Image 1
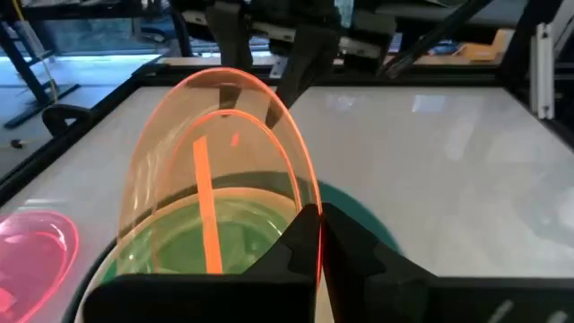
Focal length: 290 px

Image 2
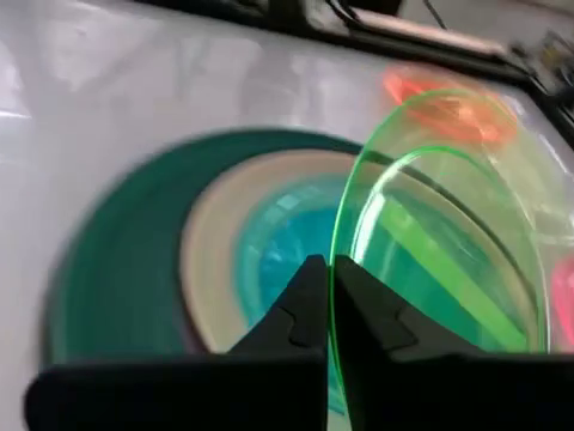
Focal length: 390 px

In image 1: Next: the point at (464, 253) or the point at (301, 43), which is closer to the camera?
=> Should be the point at (301, 43).
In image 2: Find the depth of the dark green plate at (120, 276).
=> Its depth is about 20.0 cm.
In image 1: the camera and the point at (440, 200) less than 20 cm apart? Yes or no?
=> No.
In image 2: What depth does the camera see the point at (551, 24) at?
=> Close to 382.4 cm.
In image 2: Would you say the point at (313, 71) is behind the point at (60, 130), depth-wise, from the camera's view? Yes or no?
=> Yes.
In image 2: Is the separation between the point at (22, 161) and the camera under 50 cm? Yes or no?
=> Yes.
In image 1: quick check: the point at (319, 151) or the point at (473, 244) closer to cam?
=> The nearer one is the point at (473, 244).
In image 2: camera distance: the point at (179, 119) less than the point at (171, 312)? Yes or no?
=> No.
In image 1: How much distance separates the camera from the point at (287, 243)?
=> Approximately 7.3 cm.
